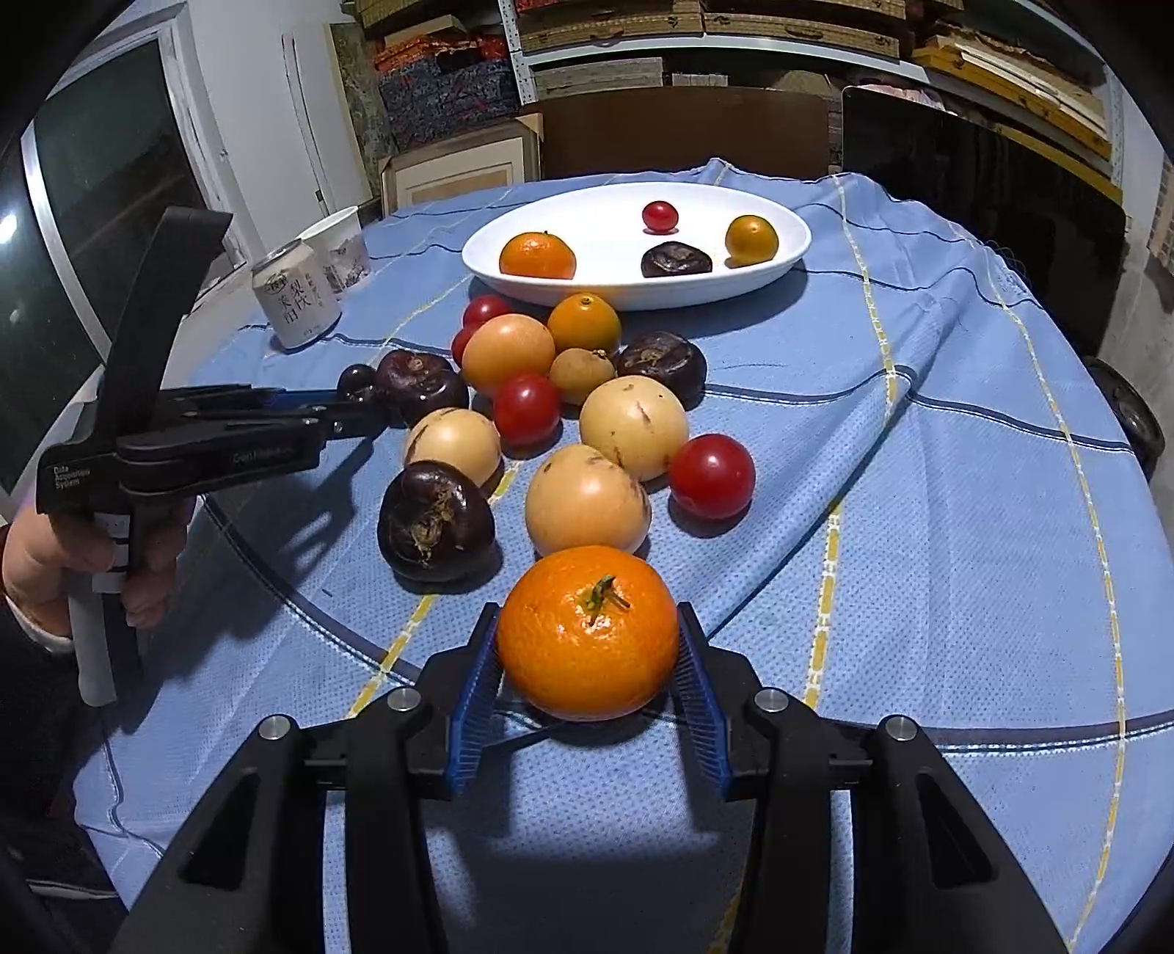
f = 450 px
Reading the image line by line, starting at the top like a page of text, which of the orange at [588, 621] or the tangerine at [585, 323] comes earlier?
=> the tangerine
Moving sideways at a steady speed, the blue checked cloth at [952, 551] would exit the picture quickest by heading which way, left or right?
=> right
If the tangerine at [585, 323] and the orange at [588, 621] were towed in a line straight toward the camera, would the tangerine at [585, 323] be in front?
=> no
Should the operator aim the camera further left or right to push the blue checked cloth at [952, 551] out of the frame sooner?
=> left
